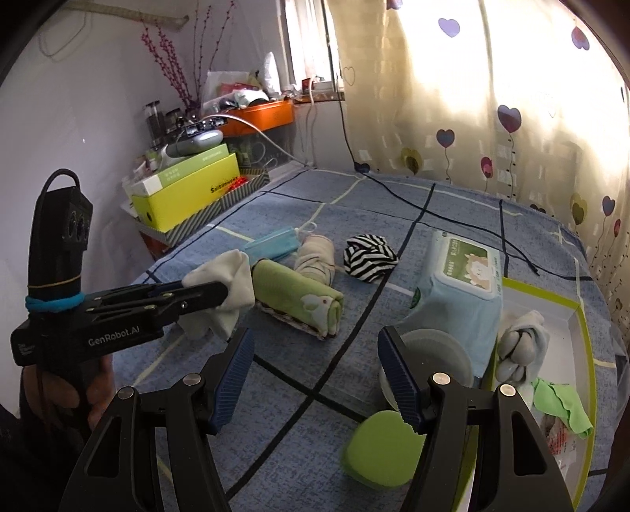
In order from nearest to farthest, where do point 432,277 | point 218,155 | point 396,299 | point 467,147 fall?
point 432,277
point 396,299
point 467,147
point 218,155

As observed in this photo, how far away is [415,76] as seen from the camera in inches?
14.38

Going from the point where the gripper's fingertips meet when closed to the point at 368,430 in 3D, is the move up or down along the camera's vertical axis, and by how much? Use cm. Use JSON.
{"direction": "down", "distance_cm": 6.1}

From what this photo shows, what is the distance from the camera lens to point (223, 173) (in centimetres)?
55.9

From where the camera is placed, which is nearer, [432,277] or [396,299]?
[432,277]

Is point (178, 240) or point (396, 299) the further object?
point (178, 240)

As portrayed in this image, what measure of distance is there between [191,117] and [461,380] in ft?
3.378

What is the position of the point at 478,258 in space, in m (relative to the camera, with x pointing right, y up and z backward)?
(0.171, 0.010, -0.211)

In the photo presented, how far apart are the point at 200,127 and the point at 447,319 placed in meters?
0.593

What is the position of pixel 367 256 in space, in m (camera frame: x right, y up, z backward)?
(0.063, 0.014, -0.287)

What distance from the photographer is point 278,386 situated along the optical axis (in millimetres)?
204

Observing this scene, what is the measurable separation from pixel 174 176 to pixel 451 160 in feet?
2.059

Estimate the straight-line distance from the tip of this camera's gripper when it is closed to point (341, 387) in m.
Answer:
0.101

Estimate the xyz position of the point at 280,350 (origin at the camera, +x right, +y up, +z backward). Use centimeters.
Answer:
(-3.4, -8.3, -23.4)

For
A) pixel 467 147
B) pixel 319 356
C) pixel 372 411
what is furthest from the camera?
pixel 467 147

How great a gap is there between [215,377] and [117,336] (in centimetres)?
7.1

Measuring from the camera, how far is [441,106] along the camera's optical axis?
383 mm

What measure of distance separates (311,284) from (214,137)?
492mm

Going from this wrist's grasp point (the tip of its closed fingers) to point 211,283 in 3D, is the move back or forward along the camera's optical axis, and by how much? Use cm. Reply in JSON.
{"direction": "forward", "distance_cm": 4.0}

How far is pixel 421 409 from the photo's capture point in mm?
64

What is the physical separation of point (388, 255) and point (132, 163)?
111.6 cm

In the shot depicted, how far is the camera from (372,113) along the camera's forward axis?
0.461m

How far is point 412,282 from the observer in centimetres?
28.3

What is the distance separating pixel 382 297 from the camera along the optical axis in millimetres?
273

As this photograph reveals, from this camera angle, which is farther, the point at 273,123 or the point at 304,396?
the point at 273,123

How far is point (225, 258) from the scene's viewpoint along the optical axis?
7.45 inches

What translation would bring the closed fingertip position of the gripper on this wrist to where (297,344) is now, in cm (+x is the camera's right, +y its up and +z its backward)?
(-1.9, -4.1, -10.9)
